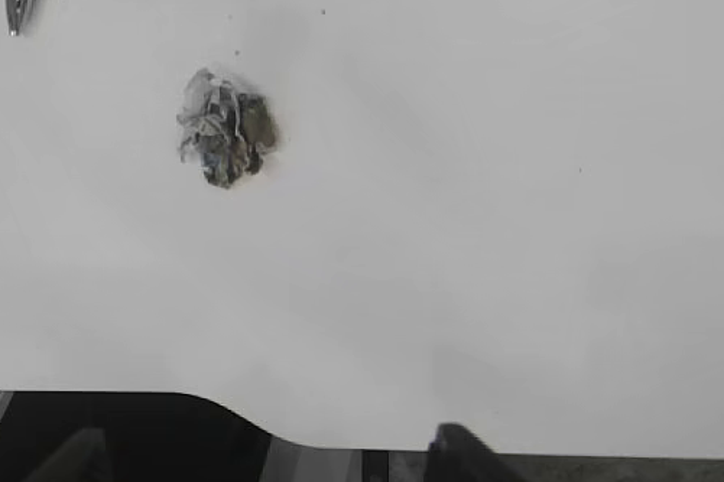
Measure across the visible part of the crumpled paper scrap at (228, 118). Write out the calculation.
Real size ≈ 3.4 cm
Edges: (199, 163), (249, 87)
Size in the image = √((249 − 199)² + (163 − 87)²) = 91 px
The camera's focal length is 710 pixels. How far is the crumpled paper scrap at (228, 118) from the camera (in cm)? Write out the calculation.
Depth = focal length × real size ÷ size in the image = 710 × 3.4 ÷ 91 = 26.5 cm
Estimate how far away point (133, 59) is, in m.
0.27
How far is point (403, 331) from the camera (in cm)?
28.1
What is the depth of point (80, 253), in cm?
29.2
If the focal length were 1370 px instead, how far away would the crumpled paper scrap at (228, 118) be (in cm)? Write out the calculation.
Depth = focal length × real size ÷ size in the image = 1370 × 3.4 ÷ 91 = 51.2 cm
